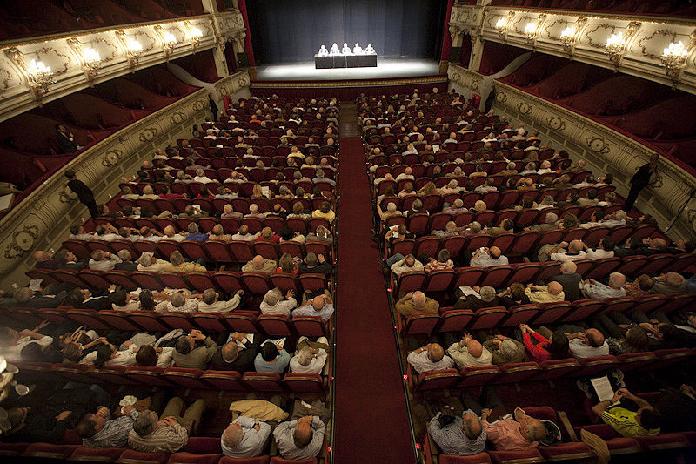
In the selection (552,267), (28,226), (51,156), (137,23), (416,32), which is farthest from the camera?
(416,32)

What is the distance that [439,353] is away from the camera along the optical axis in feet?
8.69

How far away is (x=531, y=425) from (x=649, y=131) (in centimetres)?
777

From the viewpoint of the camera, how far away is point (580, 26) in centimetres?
722

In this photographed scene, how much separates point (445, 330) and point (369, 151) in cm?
522

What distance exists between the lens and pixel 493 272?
3.56 metres

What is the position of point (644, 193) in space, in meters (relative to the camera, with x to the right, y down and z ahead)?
(5.94, -0.77, 5.71)

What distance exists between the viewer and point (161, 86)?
10586mm

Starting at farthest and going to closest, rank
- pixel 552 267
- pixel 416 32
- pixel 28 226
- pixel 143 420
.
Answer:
pixel 416 32 → pixel 28 226 → pixel 552 267 → pixel 143 420

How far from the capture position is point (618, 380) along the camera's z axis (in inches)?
108

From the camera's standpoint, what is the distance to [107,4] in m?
8.21

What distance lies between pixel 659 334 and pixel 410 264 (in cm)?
261

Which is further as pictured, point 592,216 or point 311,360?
point 592,216

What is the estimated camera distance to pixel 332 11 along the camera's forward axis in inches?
626

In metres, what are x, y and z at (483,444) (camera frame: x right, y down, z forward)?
(1.04, 1.63, 2.18)

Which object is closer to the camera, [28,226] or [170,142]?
[28,226]

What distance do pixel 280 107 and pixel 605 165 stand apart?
9844 mm

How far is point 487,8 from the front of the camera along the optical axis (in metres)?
10.9

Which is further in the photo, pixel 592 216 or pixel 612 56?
pixel 612 56

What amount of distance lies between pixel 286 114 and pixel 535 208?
8.13 metres

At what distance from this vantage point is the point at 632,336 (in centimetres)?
277

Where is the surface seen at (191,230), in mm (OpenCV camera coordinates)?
(-2364, -26, 4312)

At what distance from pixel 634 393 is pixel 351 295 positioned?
10.5 feet
